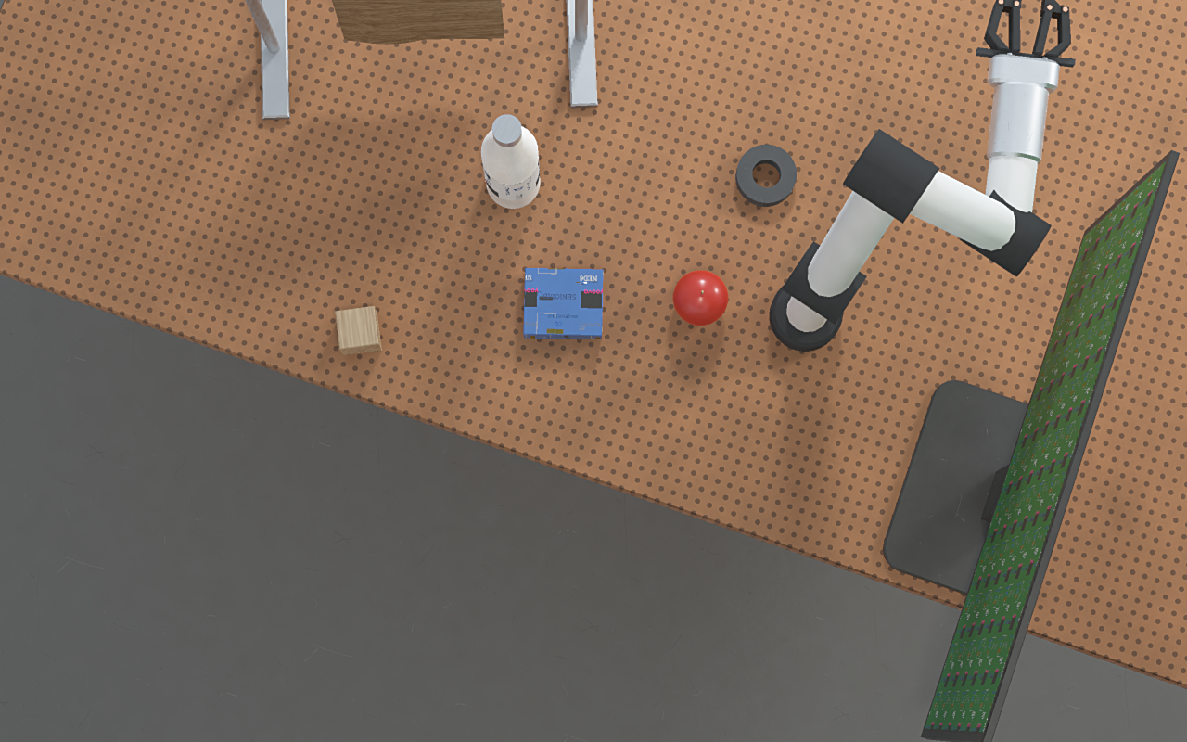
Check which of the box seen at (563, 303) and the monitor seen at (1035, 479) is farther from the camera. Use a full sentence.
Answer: Measured from the camera, the farther of the box seen at (563, 303) and the monitor seen at (1035, 479) is the box.
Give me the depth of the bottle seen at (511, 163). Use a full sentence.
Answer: The image puts the bottle seen at (511, 163) at a depth of 230 cm.
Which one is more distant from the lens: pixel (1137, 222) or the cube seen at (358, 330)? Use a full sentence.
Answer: When pixel (1137, 222) and the cube seen at (358, 330) are compared by camera distance, the farther is the cube seen at (358, 330).
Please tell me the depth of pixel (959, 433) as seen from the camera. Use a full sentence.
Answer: In this image, the depth of pixel (959, 433) is roughly 242 cm.
